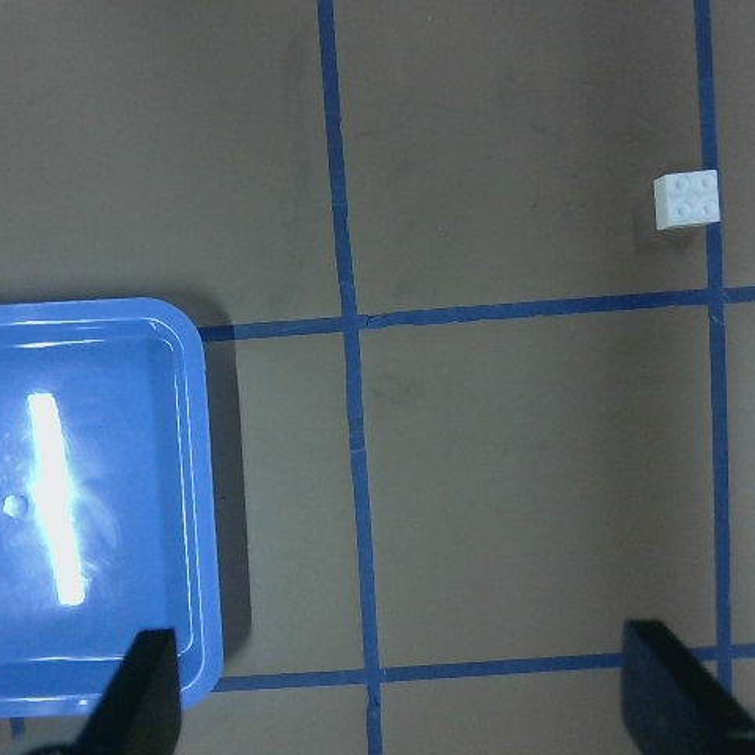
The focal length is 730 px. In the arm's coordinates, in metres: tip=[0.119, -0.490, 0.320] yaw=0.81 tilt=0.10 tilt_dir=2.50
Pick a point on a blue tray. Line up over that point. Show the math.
Blue tray: at (25, 522)
Where the gripper would land: (368, 459)
Offset right in the picture ≈ -0.229 m
Offset up in the picture ≈ -0.038 m
Picture right, in the arm's axes = (cos(yaw), sin(yaw)) = (cos(0.81), sin(0.81)) = (0.689, 0.724)
Picture up, in the arm's axes = (-sin(yaw), cos(yaw)) = (-0.724, 0.689)
Move = offset right · picture right + offset up · picture up = -0.229 · (0.689, 0.724) + (-0.038) · (-0.724, 0.689) = (-0.130, -0.192) m
New position = tip + move = (0.119, -0.490) + (-0.130, -0.192) = (-0.011, -0.682) m
Distance to move = √((-0.130)² + (-0.192)²) = 0.232 m
Lined up before the move (within 0.02 m)? 0.232 ≥ 0.02, so no
